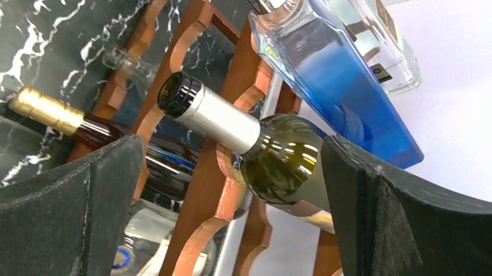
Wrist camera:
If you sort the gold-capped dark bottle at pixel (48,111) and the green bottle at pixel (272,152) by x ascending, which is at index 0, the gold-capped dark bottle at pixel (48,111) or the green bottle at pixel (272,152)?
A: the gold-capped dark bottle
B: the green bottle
A
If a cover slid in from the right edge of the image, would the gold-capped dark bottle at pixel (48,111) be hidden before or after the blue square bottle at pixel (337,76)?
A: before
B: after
B
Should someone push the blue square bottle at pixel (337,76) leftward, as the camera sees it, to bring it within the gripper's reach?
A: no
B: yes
B
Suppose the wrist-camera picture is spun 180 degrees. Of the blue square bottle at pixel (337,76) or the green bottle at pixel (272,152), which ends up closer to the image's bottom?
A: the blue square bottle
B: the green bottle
A
